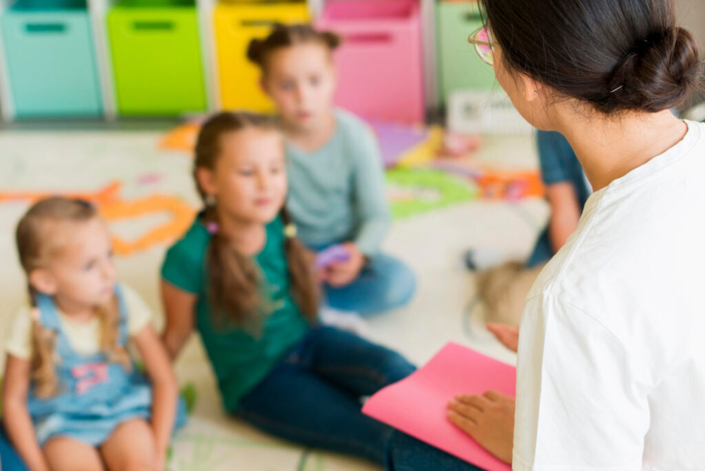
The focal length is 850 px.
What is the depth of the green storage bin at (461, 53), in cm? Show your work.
Opposite edges: (446, 0), (467, 89)
Actual span: about 31.0 cm
Span in pixels = sqrt((467 - 446)^2 + (89 - 0)^2) = 91 px
Depth = focal length * actual span / span in pixels = 850 * 31.0 / 91 = 289.6 cm
